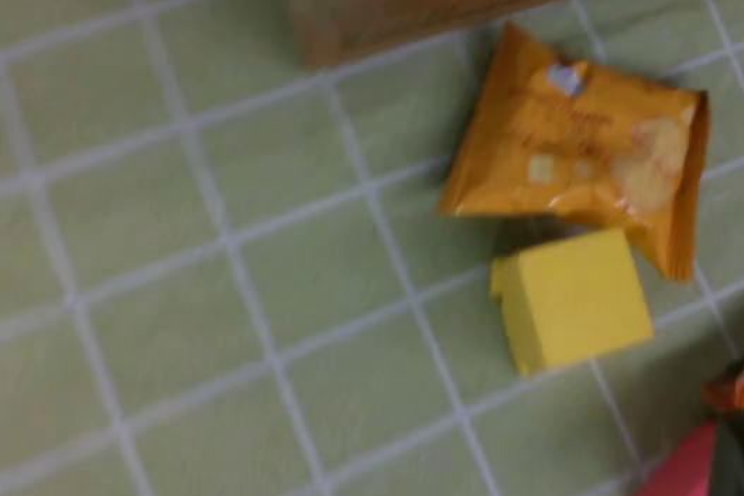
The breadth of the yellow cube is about 4 centimetres.
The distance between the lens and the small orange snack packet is 27 centimetres.
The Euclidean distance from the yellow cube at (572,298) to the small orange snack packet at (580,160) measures 5 centimetres.
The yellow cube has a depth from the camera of 25 centimetres.
